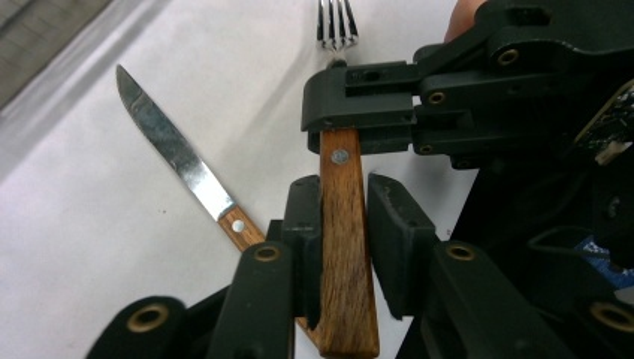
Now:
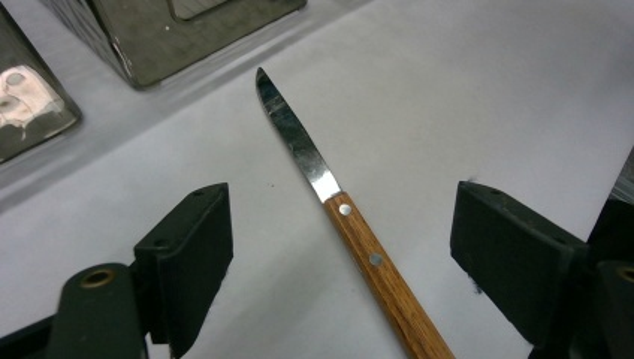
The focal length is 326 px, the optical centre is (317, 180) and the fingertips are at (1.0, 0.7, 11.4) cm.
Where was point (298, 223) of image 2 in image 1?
[197, 245]
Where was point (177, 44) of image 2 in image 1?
[3, 54]
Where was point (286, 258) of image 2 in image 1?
[192, 283]
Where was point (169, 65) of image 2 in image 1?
[3, 87]
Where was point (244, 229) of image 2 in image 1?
[146, 266]
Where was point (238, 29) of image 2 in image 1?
[75, 15]
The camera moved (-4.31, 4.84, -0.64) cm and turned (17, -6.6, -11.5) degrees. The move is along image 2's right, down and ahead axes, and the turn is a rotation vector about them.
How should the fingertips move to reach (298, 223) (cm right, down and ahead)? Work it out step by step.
In image 1: (197, 245)
Lens distortion: small
Corrected for the turn = (197, 245) rotated by (-17, 6.6, 11.5) degrees = (208, 325)
Parallax in y = 325 − 223 = 102 px
Pixels from centre = 325 − 180 = 145 px
Depth = (focal length × move down − pixels from centre × move ahead) ÷ parallax = (326 × 4.84 − 145 × (-0.64)) ÷ 102 = (1577.84 − (-92.8)) ÷ 102 = 1670.64 ÷ 102 = 16.4 cm
Right of the camera = (x − centre x) × depth ÷ focal length = (298 − 317) × 16.4 ÷ 326 = -1.0 cm
Down from the camera = (y − centre y) × depth ÷ focal length = (223 − 180) × 16.4 ÷ 326 = 2.2 cm
Offset = (right, down, depth) − fingertips = (-1.0, 2.2, 16.4) − (1.0, 0.7, 11.4) = (-2.0, 1.5, 5.0) cm
If I closed now, would that point be between the fingertips? no
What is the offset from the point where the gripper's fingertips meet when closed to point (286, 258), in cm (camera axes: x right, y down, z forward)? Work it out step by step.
In image 1: (192, 283)
Lens distortion: small
Corrected for the turn = (192, 283) rotated by (-17, 6.6, 11.5) degrees = (190, 368)
Parallax in y = 368 − 258 = 110 px
Pixels from centre = 368 − 180 = 188 px
Depth = (focal length × move down − pixels from centre × move ahead) ÷ parallax = (326 × 4.84 − 188 × (-0.64)) ÷ 110 = (1577.84 − (-120.32)) ÷ 110 = 1698.16 ÷ 110 = 15.4 cm
Right of the camera = (x − centre x) × depth ÷ focal length = (286 − 317) × 15.4 ÷ 326 = -1.5 cm
Down from the camera = (y − centre y) × depth ÷ focal length = (258 − 180) × 15.4 ÷ 326 = 3.7 cm
Offset = (right, down, depth) − fingertips = (-1.5, 3.7, 15.4) − (1.0, 0.7, 11.4) = (-2.5, 3.0, 4.0) cm
If I closed now, would that point be between the fingertips? no
